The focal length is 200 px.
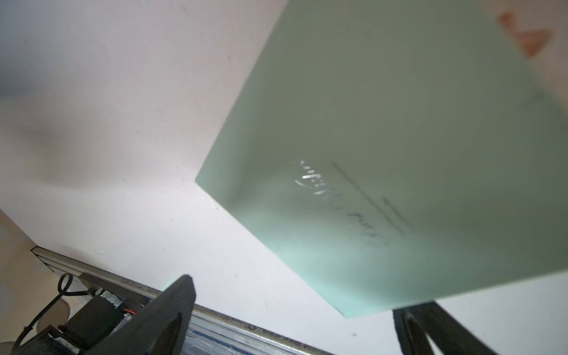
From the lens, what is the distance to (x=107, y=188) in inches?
6.59

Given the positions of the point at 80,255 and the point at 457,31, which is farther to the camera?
the point at 80,255

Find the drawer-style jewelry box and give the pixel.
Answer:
[384,148]

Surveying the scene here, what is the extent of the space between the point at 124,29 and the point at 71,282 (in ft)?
1.732

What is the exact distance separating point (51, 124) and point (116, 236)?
5.04 inches

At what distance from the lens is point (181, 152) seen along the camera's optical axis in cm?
11.9

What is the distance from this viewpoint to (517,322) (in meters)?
0.105

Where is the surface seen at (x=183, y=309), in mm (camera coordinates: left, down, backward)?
(45, 56, -89)

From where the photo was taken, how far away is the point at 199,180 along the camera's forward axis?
0.414 feet

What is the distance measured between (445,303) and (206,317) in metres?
0.249

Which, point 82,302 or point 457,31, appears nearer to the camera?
point 457,31

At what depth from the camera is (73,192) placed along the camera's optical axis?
19.4cm

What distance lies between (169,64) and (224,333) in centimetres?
28.3

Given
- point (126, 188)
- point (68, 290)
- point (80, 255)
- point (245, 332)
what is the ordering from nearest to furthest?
point (126, 188), point (245, 332), point (80, 255), point (68, 290)

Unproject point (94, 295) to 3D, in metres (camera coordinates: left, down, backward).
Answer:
(0.354, 0.208, -0.370)

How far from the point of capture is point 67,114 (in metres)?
0.133

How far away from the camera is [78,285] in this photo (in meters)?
0.407

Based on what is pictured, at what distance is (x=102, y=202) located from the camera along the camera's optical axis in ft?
0.609
